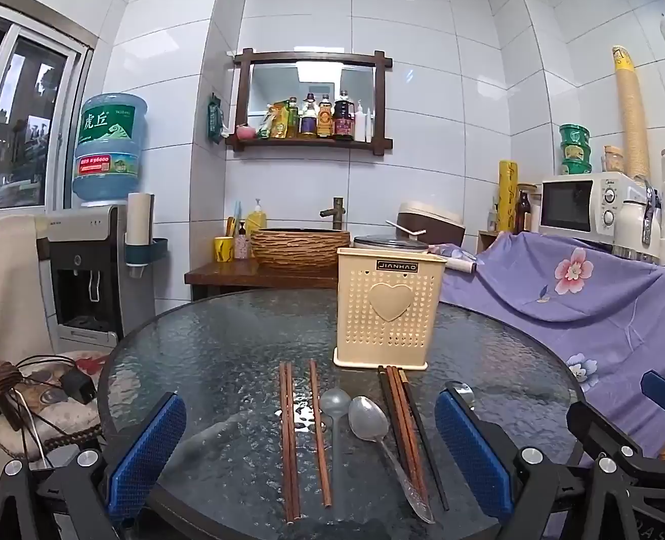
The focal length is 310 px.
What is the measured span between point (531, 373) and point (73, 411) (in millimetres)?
766

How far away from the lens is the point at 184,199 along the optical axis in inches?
40.73

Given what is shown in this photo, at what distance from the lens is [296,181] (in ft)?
4.71

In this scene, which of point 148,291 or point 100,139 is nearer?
point 100,139

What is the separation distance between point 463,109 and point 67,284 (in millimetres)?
1946

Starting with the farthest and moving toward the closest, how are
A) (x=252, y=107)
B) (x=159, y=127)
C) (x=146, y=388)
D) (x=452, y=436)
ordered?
(x=252, y=107), (x=159, y=127), (x=146, y=388), (x=452, y=436)

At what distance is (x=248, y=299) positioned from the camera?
2.411 feet

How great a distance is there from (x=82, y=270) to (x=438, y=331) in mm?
1052

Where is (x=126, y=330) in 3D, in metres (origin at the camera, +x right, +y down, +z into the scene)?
(-0.697, 0.191, 0.868)

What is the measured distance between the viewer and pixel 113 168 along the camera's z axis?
804 mm

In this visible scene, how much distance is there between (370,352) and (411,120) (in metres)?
1.37

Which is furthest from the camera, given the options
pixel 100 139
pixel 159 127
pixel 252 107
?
pixel 252 107

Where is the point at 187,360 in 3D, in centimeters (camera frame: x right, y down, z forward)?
(-20.7, 12.6, 39.6)

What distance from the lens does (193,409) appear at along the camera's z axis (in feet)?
0.94

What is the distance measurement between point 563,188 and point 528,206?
0.709ft

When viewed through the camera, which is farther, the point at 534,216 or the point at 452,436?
the point at 534,216

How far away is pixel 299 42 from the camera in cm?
130.9

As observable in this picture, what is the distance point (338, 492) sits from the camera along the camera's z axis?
0.20 metres

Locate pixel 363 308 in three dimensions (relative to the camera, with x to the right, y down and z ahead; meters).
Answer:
(0.040, 0.050, 0.399)

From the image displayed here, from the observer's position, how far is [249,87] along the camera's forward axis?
1329 mm

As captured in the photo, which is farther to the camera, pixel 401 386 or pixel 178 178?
pixel 178 178

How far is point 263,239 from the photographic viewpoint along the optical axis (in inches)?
42.60

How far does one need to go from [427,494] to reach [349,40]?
70.73 inches
